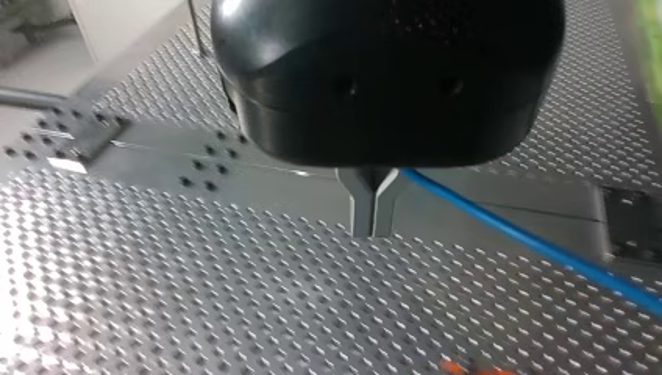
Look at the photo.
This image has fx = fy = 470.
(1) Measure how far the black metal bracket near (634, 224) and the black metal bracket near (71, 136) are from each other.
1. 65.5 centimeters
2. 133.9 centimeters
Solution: 1
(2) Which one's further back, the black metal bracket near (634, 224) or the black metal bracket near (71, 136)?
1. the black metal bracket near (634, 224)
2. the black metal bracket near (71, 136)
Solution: 2
